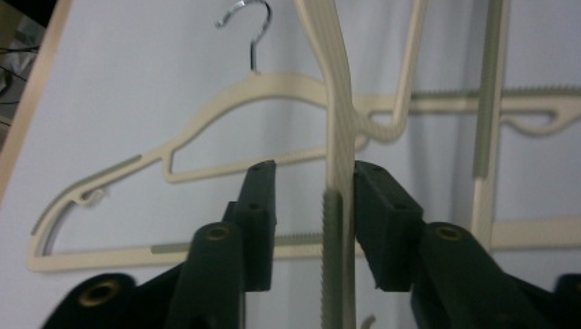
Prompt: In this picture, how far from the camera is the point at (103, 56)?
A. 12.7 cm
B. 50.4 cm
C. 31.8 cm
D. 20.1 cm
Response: C. 31.8 cm

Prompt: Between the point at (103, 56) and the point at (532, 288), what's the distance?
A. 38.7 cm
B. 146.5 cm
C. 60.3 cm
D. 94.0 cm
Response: A. 38.7 cm

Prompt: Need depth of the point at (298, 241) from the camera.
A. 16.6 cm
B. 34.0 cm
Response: A. 16.6 cm

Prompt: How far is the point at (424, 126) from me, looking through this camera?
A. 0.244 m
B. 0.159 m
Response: B. 0.159 m

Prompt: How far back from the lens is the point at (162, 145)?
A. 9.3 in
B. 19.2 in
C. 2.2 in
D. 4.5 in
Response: A. 9.3 in

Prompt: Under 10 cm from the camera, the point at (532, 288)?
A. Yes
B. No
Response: A. Yes

